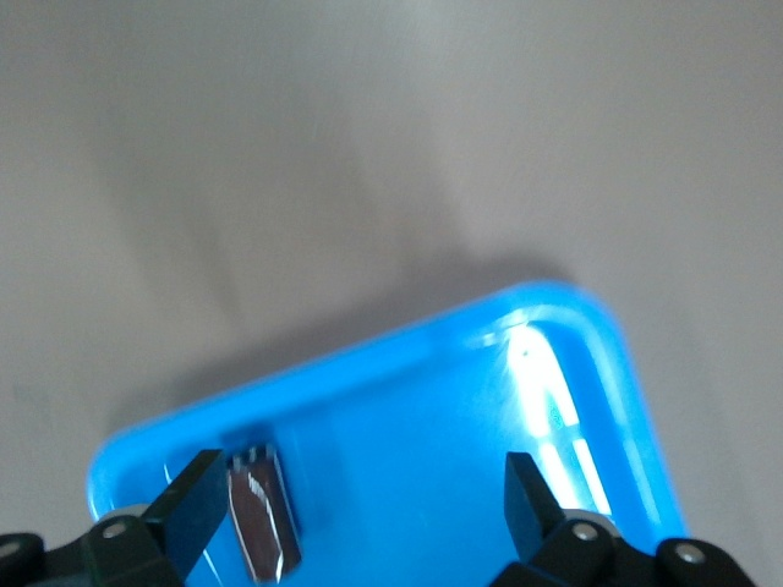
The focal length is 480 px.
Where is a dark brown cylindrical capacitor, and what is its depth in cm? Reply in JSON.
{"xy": [259, 508], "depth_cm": 22.2}
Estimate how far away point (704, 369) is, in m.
0.226
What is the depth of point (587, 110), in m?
0.210
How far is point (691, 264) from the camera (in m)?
0.218
